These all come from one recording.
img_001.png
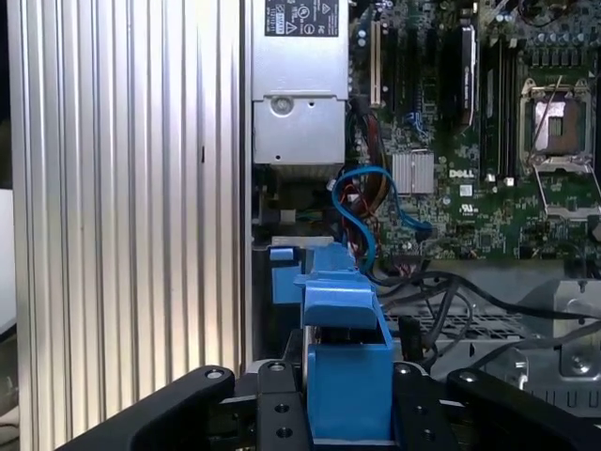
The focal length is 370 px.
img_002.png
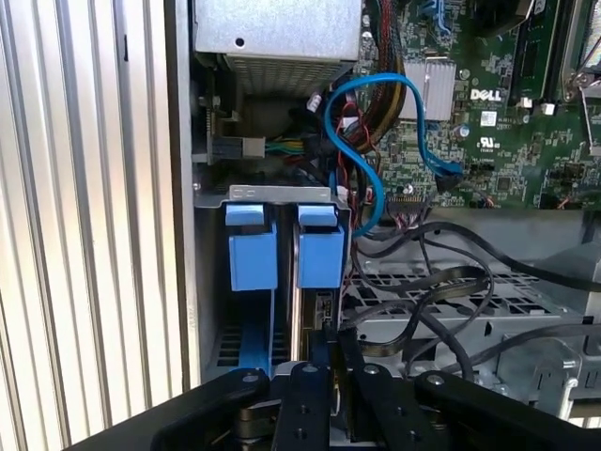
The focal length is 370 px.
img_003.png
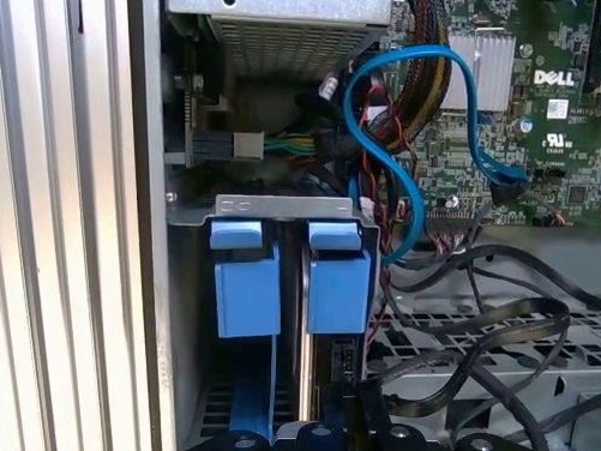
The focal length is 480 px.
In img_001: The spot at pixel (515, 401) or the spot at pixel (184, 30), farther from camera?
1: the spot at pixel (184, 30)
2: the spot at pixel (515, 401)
1
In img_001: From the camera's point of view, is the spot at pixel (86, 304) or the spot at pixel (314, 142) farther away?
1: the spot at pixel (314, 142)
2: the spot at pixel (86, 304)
2
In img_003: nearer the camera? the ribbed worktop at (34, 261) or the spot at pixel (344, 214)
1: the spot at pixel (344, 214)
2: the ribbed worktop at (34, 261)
1
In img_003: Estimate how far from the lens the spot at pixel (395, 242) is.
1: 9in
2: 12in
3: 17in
2
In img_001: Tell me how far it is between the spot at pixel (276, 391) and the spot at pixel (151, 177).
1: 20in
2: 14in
2
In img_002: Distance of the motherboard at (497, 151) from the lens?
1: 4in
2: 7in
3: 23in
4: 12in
4
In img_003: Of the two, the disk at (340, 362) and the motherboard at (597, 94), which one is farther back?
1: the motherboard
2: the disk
1
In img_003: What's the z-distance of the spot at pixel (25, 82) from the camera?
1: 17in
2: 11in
2
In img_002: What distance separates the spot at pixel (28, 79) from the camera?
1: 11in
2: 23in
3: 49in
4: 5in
1
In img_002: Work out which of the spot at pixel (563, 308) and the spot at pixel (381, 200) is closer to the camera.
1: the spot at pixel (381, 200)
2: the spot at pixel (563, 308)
1
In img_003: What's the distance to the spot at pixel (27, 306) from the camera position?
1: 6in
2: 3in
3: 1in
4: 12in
4
